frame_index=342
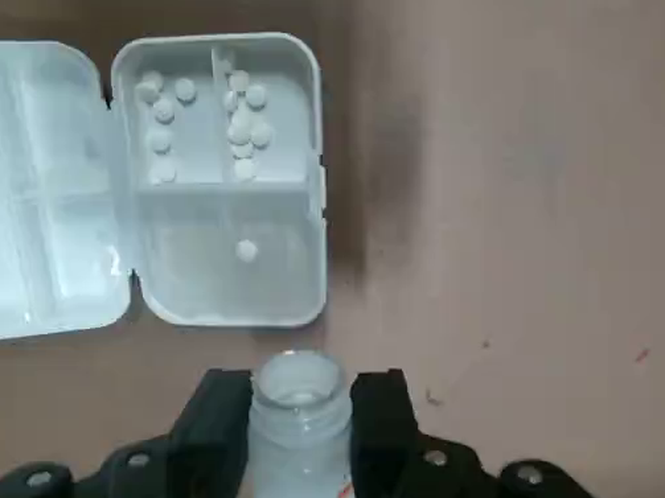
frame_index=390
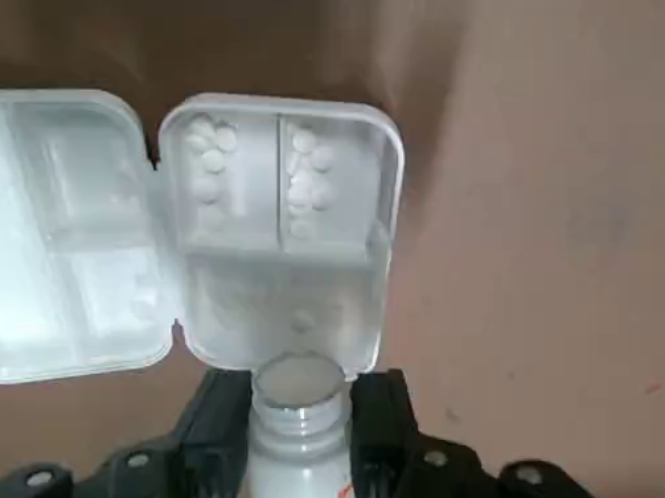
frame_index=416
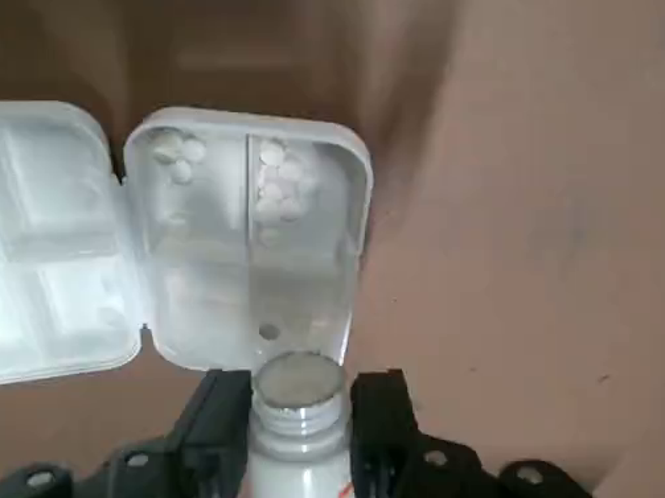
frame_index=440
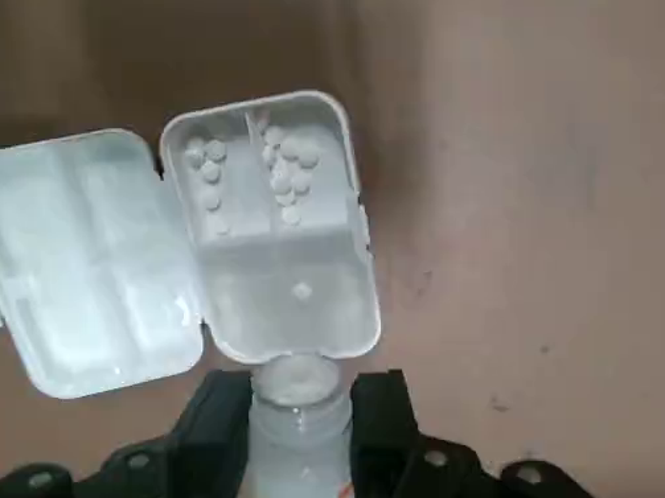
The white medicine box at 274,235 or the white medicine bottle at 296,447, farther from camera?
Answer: Depth comparison of the white medicine box at 274,235 and the white medicine bottle at 296,447: the farther is the white medicine box.
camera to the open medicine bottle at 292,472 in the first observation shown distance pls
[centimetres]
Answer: The camera is separated from the open medicine bottle at 292,472 in the first observation shown by 12.2 cm.
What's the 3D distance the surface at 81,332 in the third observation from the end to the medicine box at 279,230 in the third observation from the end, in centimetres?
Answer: The distance separating the surface at 81,332 in the third observation from the end and the medicine box at 279,230 in the third observation from the end is roughly 9.0 cm.
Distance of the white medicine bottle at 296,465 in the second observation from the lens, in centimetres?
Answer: In camera coordinates, the white medicine bottle at 296,465 in the second observation has a depth of 12.1 cm.
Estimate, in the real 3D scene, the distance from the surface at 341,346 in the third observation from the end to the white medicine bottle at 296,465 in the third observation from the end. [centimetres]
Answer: The 3D distance between the surface at 341,346 in the third observation from the end and the white medicine bottle at 296,465 in the third observation from the end comes to 7.5 cm.
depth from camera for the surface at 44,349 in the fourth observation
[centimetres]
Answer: Along the camera's viewing axis, the surface at 44,349 in the fourth observation is 22.2 cm out.
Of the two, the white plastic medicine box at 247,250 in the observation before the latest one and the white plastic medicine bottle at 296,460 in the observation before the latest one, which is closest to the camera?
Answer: Between the white plastic medicine bottle at 296,460 in the observation before the latest one and the white plastic medicine box at 247,250 in the observation before the latest one, the nearer to the camera turns out to be the white plastic medicine bottle.
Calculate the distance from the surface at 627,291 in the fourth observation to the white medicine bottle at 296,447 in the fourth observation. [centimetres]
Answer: The real-world distance between the surface at 627,291 in the fourth observation and the white medicine bottle at 296,447 in the fourth observation is approximately 18.2 cm.
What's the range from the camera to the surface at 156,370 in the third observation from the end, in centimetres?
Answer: The camera sees the surface at 156,370 in the third observation from the end at a depth of 23.3 cm.
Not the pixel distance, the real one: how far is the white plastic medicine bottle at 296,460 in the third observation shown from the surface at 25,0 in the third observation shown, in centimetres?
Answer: In the real scene, the white plastic medicine bottle at 296,460 in the third observation shown and the surface at 25,0 in the third observation shown are separated by 14.0 cm, point to point.
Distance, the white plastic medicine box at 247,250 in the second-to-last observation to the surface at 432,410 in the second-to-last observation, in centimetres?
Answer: In the real scene, the white plastic medicine box at 247,250 in the second-to-last observation and the surface at 432,410 in the second-to-last observation are separated by 16.0 cm, point to point.
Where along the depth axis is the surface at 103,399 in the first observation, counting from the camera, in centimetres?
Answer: The surface at 103,399 in the first observation lies at roughly 24.1 cm from the camera.
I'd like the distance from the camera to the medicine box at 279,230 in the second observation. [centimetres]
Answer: The depth at the medicine box at 279,230 in the second observation is 17.3 cm.
